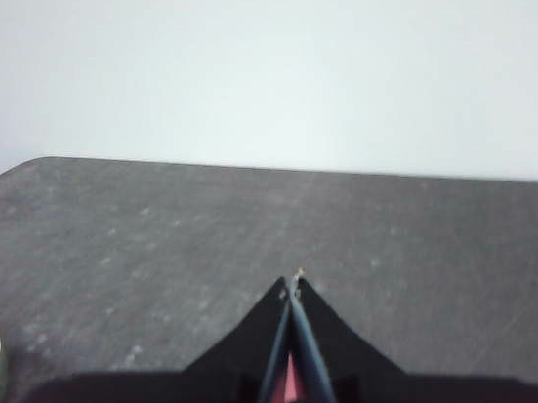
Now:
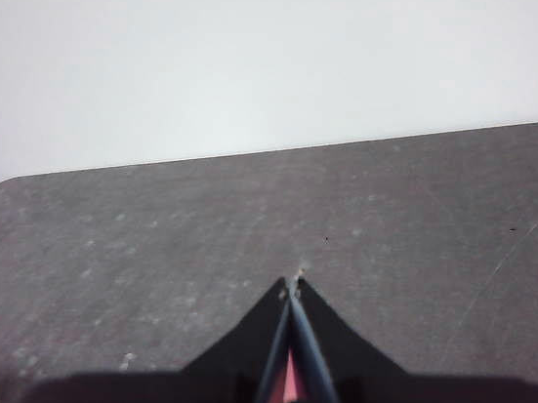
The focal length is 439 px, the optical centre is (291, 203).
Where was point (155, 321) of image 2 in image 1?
[166, 319]
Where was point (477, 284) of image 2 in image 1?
[491, 334]
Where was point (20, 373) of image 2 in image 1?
[28, 349]
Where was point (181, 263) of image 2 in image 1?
[198, 266]
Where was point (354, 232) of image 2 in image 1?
[373, 263]
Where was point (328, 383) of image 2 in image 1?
on the gripper
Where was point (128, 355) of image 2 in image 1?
[135, 348]
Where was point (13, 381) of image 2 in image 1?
[20, 355]
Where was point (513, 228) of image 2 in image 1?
[533, 284]
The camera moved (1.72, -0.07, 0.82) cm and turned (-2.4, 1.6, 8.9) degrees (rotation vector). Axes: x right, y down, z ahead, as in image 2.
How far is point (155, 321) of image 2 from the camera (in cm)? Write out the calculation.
Match in image 1: (166, 319)
Lens distortion: small
With the camera's turn undone = (166, 319) rotated by (2.4, -1.6, -8.9) degrees = (172, 319)
Disparity in x = 172 − 155 = 17 px
Pixels from centre = 172 − 291 = -119 px
Depth = (focal length × move right − pixels from centre × move ahead) ÷ disparity = (439 × 1.72 − (-119) × 0.82) ÷ 17 = (755.08 − (-97.58)) ÷ 17 = 852.66 ÷ 17 = 50.2 cm
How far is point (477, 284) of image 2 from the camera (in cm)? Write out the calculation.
Match in image 1: (491, 334)
Lens distortion: small
With the camera's turn undone = (491, 334) rotated by (2.4, -1.6, -8.9) degrees = (490, 282)
Disparity in x = 490 − 477 = 13 px
Pixels from centre = 490 − 291 = 199 px
Depth = (focal length × move right − pixels from centre × move ahead) ÷ disparity = (439 × 1.72 − 199 × 0.82) ÷ 13 = (755.08 − 163.18) ÷ 13 = 591.9 ÷ 13 = 45.5 cm
